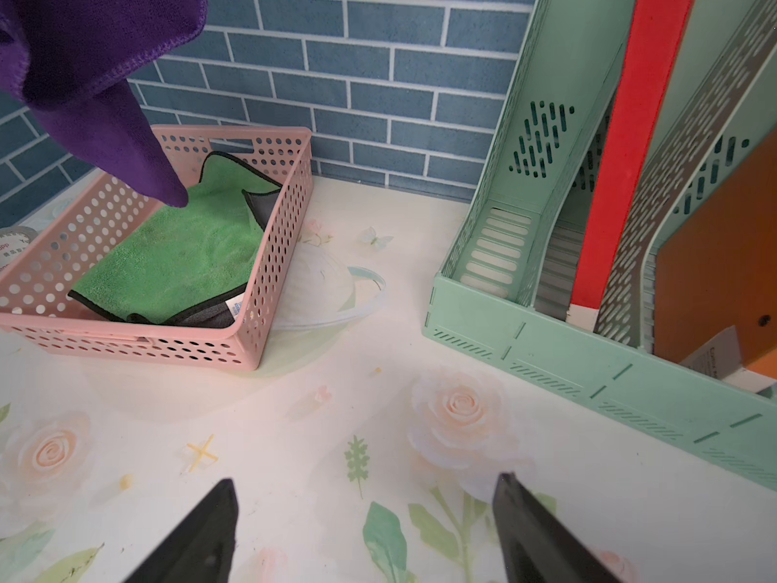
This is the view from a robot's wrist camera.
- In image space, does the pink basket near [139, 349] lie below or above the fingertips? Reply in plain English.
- The pink basket near [139, 349] appears above the fingertips in the frame.
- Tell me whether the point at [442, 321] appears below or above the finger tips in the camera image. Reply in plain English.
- The point at [442, 321] appears above the finger tips in the camera image.
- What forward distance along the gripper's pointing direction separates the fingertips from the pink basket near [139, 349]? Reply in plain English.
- Looking down the gripper's axis, the fingertips are behind the pink basket near [139, 349] by 20.3 cm.
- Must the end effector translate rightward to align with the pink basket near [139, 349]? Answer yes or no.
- no
